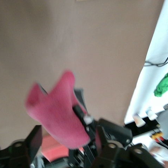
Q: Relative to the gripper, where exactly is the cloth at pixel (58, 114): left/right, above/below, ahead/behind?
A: 1.9 cm left, 1.3 cm up, 5.0 cm forward
